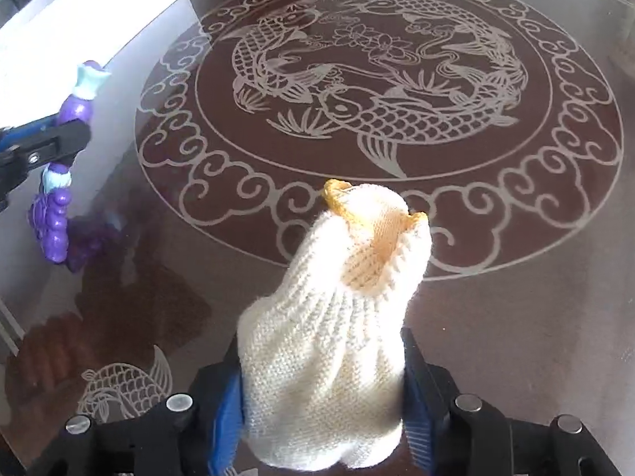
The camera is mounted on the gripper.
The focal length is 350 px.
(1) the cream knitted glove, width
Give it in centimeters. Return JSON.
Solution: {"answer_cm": 4.9}
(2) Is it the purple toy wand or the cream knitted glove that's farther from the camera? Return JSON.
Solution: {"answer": "purple toy wand"}
